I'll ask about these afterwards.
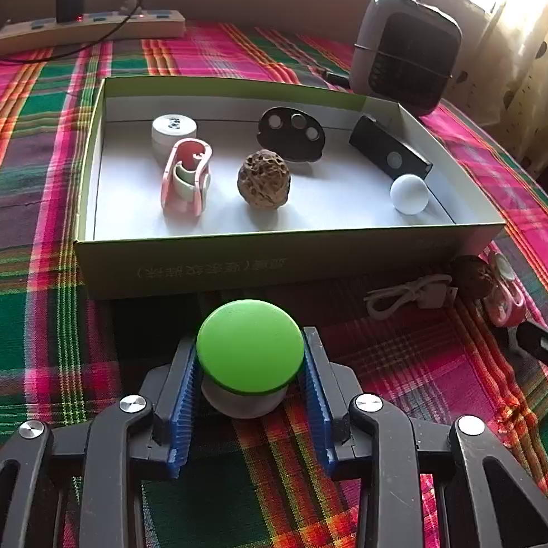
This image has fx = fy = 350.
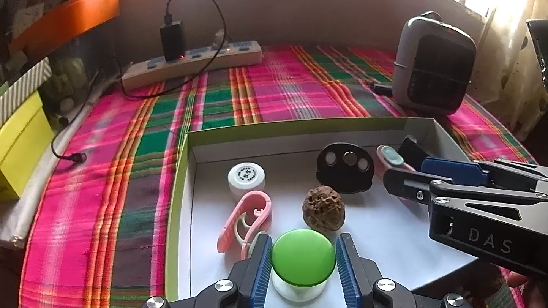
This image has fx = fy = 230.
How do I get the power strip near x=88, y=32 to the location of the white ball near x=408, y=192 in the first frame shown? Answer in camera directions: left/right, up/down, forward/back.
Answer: Right 30.1 cm, then down 23.2 cm, then back 12.6 cm.
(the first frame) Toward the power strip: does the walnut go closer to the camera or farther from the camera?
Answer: Farther.
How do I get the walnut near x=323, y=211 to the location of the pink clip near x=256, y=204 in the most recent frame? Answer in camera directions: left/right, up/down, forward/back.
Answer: Left 4.4 cm, then up 0.3 cm, then forward 1.0 cm.
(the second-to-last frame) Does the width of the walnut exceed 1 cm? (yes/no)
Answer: Yes.
